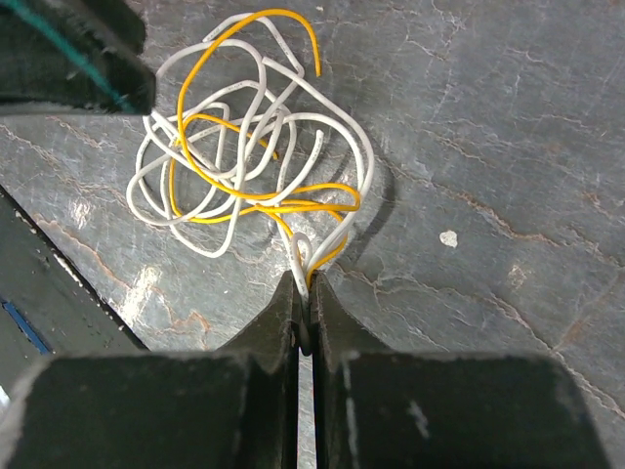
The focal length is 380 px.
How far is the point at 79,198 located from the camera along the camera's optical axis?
0.761 ft

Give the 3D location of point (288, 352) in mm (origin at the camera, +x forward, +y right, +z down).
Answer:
(76, -4, 23)

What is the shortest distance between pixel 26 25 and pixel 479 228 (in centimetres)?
14.7

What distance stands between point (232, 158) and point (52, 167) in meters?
0.137

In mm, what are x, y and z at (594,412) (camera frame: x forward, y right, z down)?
(134, 100, 63)

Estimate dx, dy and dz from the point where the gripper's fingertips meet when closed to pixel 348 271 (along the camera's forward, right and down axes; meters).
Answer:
(0.017, 0.019, -0.003)

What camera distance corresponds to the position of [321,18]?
0.539ft

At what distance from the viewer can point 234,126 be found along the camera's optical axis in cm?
17.9

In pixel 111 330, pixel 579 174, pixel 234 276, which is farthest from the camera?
pixel 111 330

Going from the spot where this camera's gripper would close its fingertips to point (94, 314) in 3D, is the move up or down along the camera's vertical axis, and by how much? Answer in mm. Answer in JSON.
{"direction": "down", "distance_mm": 30}

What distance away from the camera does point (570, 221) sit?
133mm

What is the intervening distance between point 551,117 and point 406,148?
51 mm

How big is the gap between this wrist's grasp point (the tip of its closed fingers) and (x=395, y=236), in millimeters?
42

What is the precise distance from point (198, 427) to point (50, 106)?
9.8cm

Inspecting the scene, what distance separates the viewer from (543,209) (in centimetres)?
13.6

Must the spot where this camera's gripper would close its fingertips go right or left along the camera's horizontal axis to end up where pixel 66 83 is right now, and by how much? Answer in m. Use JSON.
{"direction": "left", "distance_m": 0.058}

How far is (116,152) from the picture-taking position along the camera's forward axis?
217 millimetres

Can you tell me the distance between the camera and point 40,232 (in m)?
0.249

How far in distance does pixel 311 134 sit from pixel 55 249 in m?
0.189

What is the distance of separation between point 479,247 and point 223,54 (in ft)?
0.483

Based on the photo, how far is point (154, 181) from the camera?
20.7cm

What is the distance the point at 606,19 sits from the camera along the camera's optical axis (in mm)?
126

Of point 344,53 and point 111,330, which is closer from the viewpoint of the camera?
point 344,53

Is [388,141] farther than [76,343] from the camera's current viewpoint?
No

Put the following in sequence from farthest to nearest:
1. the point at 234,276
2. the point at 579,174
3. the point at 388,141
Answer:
1. the point at 234,276
2. the point at 388,141
3. the point at 579,174

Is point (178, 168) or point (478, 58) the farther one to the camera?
point (178, 168)

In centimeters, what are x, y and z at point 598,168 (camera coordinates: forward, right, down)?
(12.9, 9.8, -2.3)
